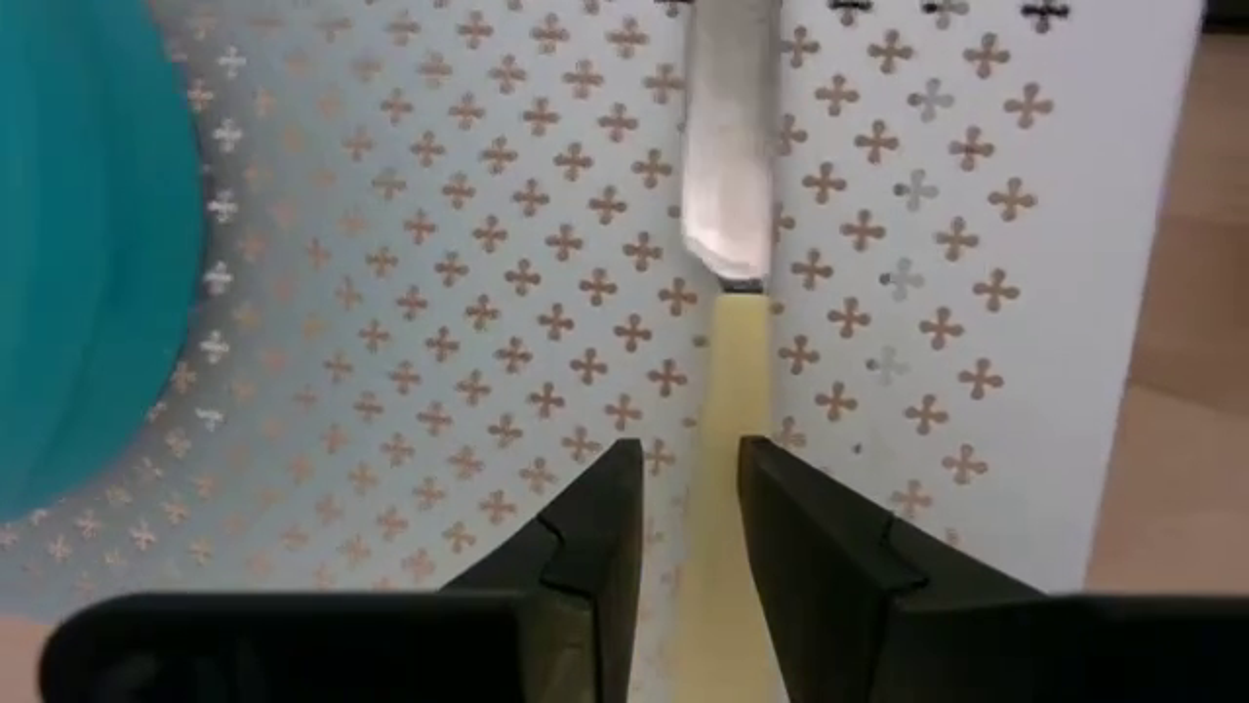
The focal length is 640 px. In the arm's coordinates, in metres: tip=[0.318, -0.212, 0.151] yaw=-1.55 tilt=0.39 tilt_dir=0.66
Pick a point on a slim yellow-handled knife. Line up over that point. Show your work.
Slim yellow-handled knife: at (723, 674)
Where the gripper would land: (696, 453)
Offset right in the picture ≈ 0.004 m
Offset up in the picture ≈ -0.045 m
Picture right, in the arm's axes = (cos(yaw), sin(yaw)) = (cos(-1.55), sin(-1.55)) = (0.021, -1.000)
Picture up, in the arm's axes = (-sin(yaw), cos(yaw)) = (1.000, 0.021)
Move = offset right × picture right + offset up × picture up = 0.004 × (0.021, -1.000) + (-0.045) × (1.000, 0.021) = (-0.045, -0.005) m
Goal = tip + move = (0.318, -0.212) + (-0.045, -0.005) = (0.273, -0.217) m
Length of the move = √((-0.045)² + (-0.005)²) = 0.045 m
Lined up to begin with (within 0.02 m)? 0.045 ≥ 0.02, so no
